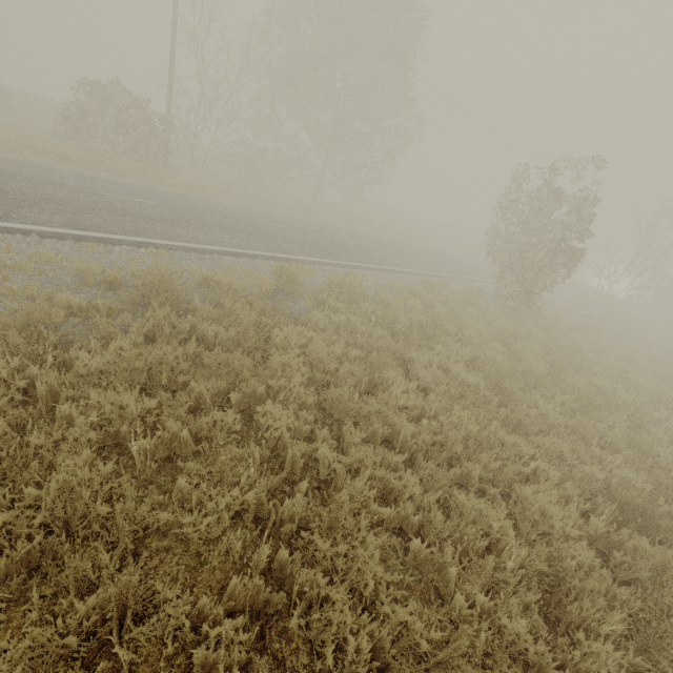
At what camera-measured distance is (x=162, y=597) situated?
88.3 inches

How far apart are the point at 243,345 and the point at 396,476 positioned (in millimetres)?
3009

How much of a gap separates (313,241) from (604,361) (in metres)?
10.8

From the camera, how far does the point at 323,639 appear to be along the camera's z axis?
7.72ft

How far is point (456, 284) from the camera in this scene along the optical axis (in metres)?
16.4

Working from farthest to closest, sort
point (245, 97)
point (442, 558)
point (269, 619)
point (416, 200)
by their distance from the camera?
point (416, 200)
point (245, 97)
point (442, 558)
point (269, 619)

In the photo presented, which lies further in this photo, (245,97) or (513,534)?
(245,97)

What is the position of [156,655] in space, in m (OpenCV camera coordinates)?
(-1.18, 2.09, 2.20)

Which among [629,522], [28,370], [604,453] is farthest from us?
[604,453]

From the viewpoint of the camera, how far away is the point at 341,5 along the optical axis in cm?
1972

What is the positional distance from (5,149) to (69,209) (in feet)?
26.8

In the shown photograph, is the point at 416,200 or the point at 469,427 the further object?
the point at 416,200

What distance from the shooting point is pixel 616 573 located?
388 cm

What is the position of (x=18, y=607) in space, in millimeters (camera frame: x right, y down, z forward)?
(-2081, 1771, 2201)

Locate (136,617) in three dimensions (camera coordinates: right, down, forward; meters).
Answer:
(-1.39, 1.95, 2.33)

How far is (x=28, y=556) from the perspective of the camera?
2.34 meters

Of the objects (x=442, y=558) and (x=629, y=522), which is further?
(x=629, y=522)

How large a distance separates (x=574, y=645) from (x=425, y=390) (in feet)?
12.6

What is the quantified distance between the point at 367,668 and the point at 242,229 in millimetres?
11474

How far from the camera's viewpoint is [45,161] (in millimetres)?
12477

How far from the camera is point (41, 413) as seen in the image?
3.50 meters
